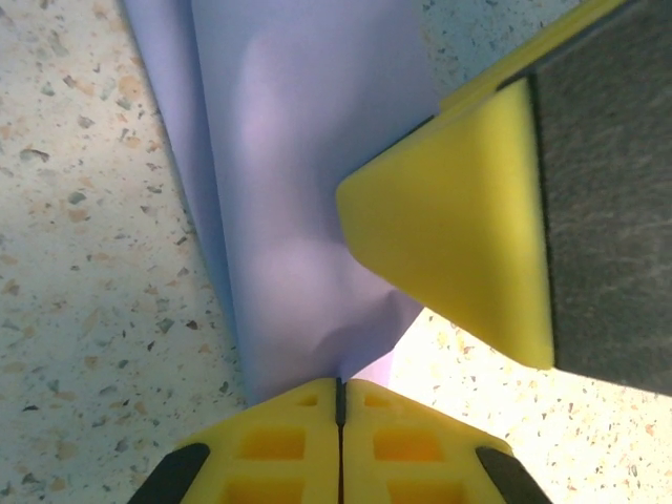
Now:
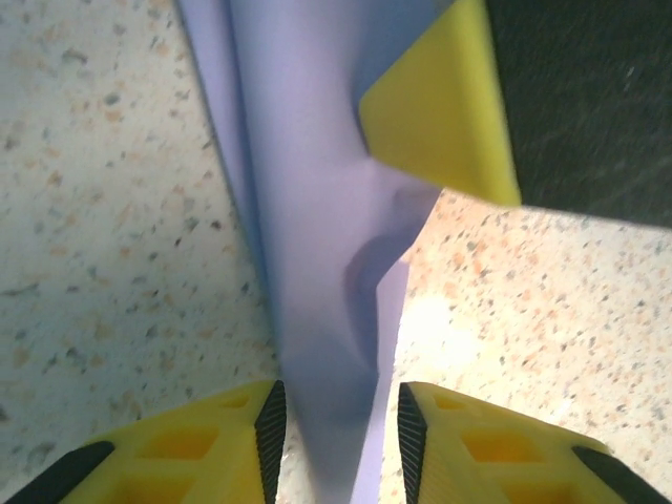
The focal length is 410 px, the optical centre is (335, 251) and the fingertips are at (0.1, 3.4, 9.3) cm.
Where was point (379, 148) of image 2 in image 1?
[357, 245]
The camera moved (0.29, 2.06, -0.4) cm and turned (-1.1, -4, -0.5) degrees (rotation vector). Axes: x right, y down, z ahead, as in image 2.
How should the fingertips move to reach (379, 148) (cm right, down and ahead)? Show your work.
Same point in image 1: (357, 245)
Lens distortion: small
Without the rotation = (357, 245) rotated by (1.1, 4, 0.5) degrees = (386, 237)
Parallax in y = 237 - 148 = 89 px
Pixels from centre = 237 - 251 = -14 px
Depth = (focal length × move down - pixels from centre × move ahead) / parallax = (410 × 2.06 - (-14) × (-0.4)) / 89 = (844.6 - 5.6) / 89 = 839 / 89 = 9.4 cm
Right of the camera = (x - centre x) × depth / focal length = (379 - 335) × 9.4 / 410 = 1.0 cm
Down from the camera = (y - centre y) × depth / focal length = (148 - 251) × 9.4 / 410 = -2.4 cm
Offset = (right, down, depth) - fingertips = (1.0, -2.4, 9.4) - (0.1, 3.4, 9.3) = (0.9, -5.8, 0.1) cm
Between the fingers? no
